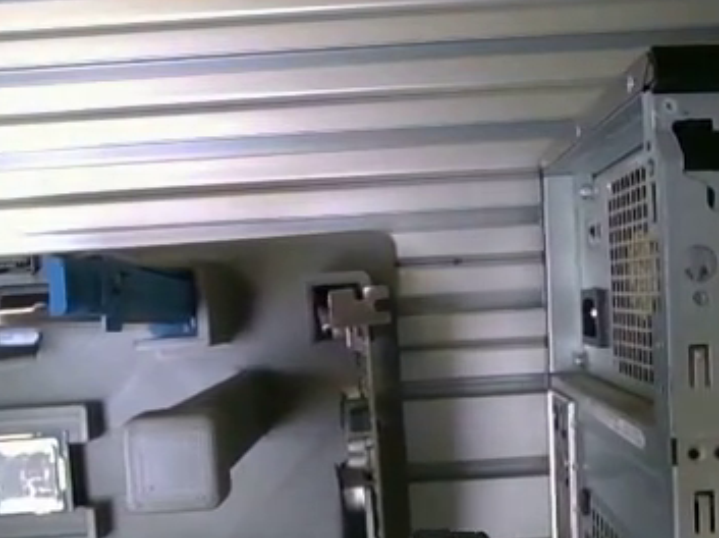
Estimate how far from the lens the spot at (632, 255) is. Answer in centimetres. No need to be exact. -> Looks like 28 cm.
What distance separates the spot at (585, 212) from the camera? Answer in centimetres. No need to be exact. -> The depth is 35 cm.
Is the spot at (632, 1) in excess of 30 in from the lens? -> No
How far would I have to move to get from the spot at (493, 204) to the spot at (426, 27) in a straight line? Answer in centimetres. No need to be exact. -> Around 9 cm.
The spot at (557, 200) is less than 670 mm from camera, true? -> Yes
